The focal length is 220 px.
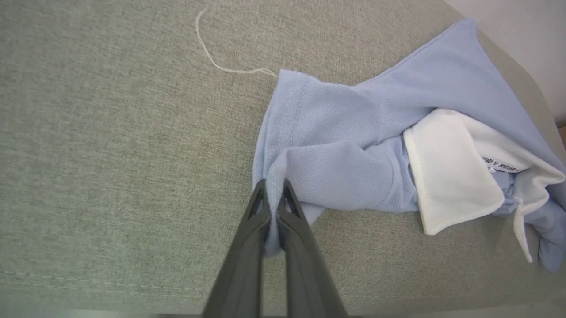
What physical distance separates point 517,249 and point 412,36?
28.8cm

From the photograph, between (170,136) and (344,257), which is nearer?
(170,136)

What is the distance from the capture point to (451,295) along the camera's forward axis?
0.216 m

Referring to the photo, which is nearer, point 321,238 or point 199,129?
point 199,129

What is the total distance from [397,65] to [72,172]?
256mm

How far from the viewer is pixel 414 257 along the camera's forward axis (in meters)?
0.193

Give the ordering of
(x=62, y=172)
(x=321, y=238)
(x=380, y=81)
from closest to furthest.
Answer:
(x=62, y=172), (x=321, y=238), (x=380, y=81)

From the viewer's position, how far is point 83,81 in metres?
0.117

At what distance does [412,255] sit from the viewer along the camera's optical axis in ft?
0.633

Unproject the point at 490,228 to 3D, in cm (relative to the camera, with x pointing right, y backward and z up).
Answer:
(23.3, -23.1, -8.3)

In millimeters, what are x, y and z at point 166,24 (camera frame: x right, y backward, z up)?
(-75, -138, 84)

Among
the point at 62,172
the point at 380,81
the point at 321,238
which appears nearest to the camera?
the point at 62,172

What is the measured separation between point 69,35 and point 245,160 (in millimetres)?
125

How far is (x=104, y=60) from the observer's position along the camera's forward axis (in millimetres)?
122

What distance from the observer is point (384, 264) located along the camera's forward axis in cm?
18.2

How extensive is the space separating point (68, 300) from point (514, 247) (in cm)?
42.5

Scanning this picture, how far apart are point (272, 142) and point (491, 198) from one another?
0.164 meters

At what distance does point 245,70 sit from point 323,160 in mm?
84

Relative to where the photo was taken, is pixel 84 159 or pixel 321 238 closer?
pixel 84 159

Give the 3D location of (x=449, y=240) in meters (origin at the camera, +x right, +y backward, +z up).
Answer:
(0.166, -0.209, -0.085)

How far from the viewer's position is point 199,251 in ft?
0.442

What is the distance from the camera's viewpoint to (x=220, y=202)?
0.138 metres

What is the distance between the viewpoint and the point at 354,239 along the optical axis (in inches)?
6.73
